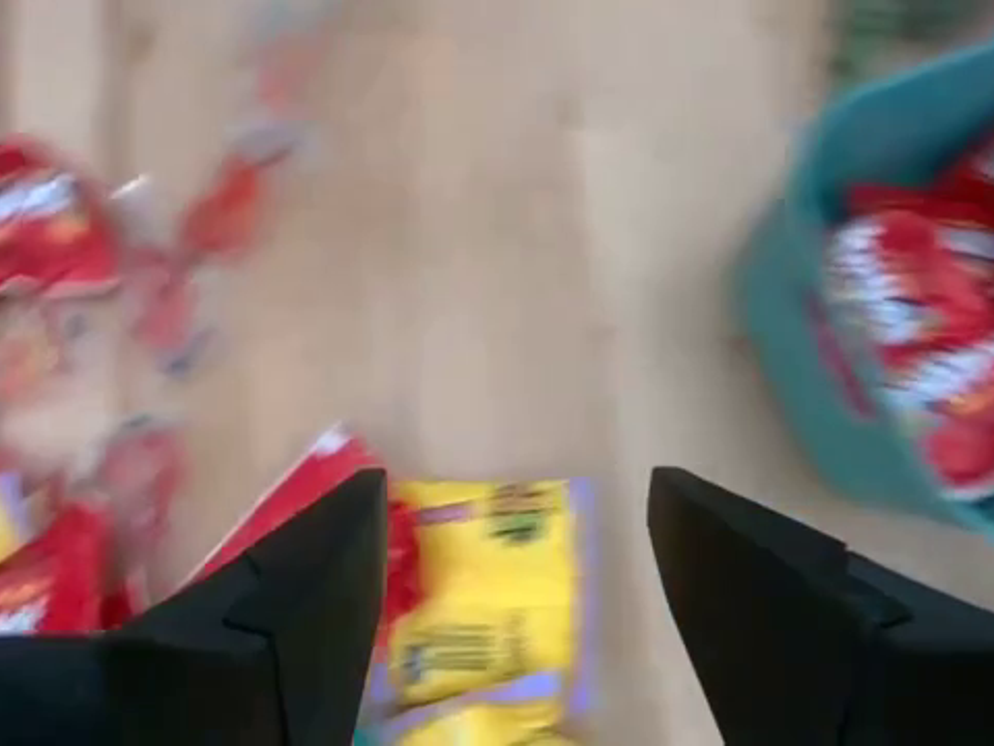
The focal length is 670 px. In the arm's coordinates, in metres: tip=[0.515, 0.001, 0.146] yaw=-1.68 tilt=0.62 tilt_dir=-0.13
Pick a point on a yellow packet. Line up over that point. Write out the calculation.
Yellow packet: at (485, 591)
Where the gripper would land: (480, 528)
Offset right in the image ≈ 0.001 m
Offset up in the image ≈ -0.022 m
Image right, in the arm's axes = (cos(yaw), sin(yaw)) = (cos(-1.68), sin(-1.68)) = (-0.109, -0.994)
Image up, in the arm's axes = (-sin(yaw), cos(yaw)) = (0.994, -0.109)
Move = offset right × image right + offset up × image up = 0.001 × (-0.109, -0.994) + (-0.022) × (0.994, -0.109) = (-0.022, 0.001) m
New position = tip + move = (0.515, 0.001) + (-0.022, 0.001) = (0.493, 0.002) m
Length of the move = √((-0.022)² + 0.001²) = 0.022 m
Lined up already (within 0.02 m)? 0.022 ≥ 0.02, so no
